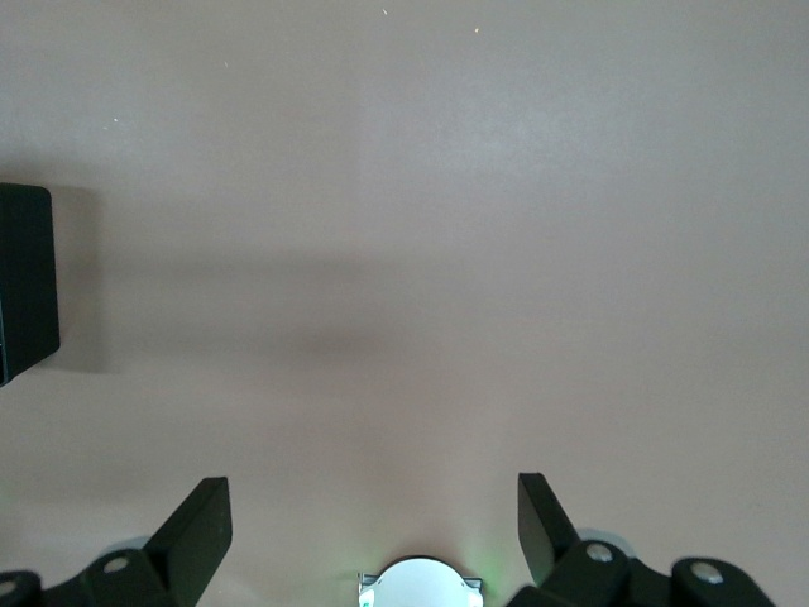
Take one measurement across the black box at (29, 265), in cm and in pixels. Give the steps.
True size ≈ 22.4 cm
Endpoints: (29, 186), (29, 367)
Apparent size = 367 - 186 = 181 px
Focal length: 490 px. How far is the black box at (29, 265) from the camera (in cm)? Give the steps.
Depth = focal length · true size / apparent size = 490 · 22.4 / 181 = 60.6 cm
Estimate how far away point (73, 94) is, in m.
0.595
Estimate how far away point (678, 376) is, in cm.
65.8
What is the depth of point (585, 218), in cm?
61.2
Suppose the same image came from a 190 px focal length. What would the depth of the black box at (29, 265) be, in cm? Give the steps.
Depth = focal length · true size / apparent size = 190 · 22.4 / 181 = 23.5 cm
